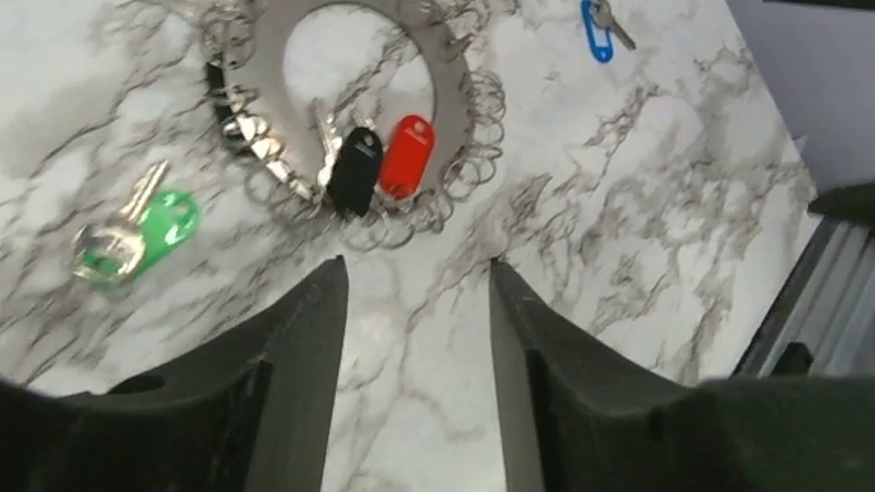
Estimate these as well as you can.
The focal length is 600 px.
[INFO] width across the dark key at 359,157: 2.1 cm
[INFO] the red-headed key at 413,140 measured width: 2.0 cm
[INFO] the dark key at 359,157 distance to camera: 28.3 cm
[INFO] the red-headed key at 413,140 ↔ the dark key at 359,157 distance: 3.5 cm
